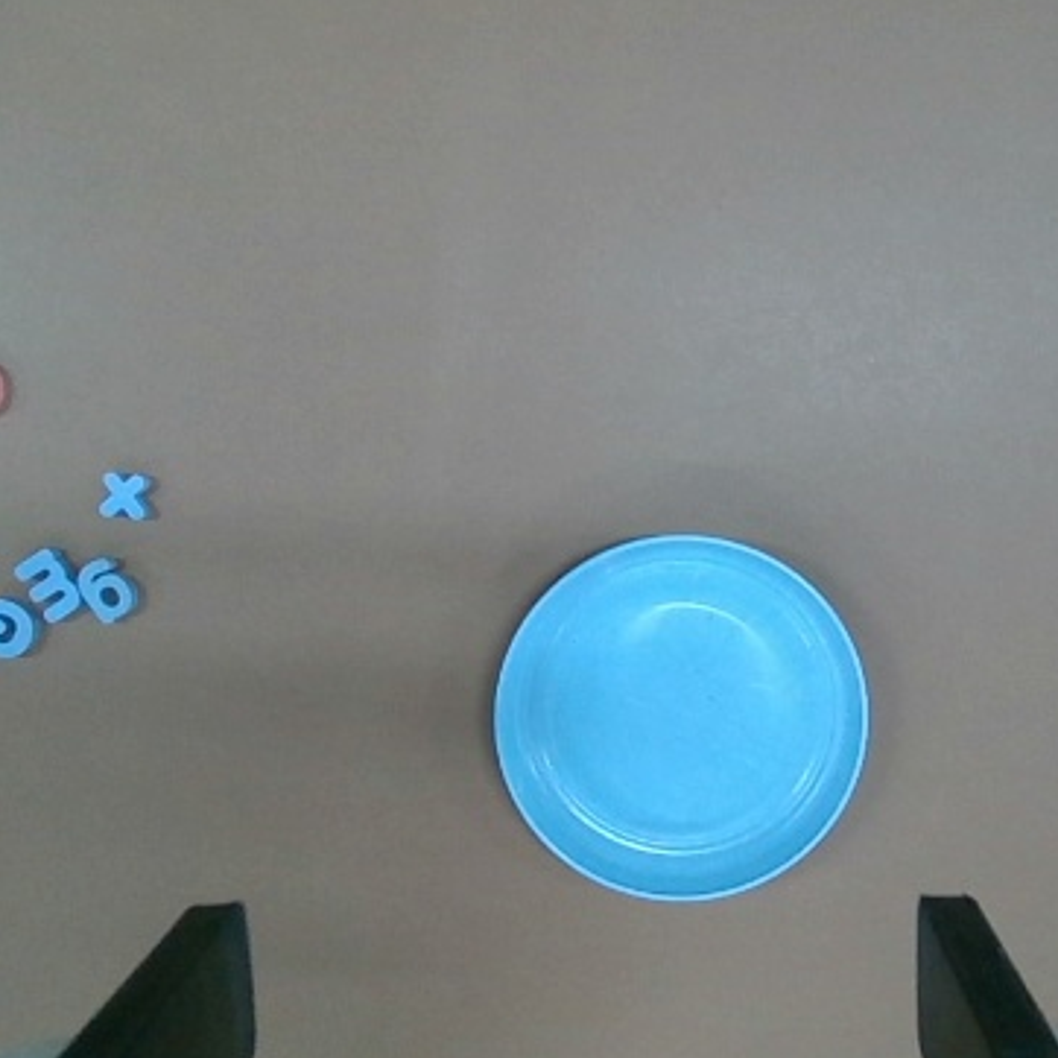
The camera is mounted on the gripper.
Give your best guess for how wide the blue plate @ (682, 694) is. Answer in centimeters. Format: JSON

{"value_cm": 19.7}

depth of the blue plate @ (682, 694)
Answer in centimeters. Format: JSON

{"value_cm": 61.8}

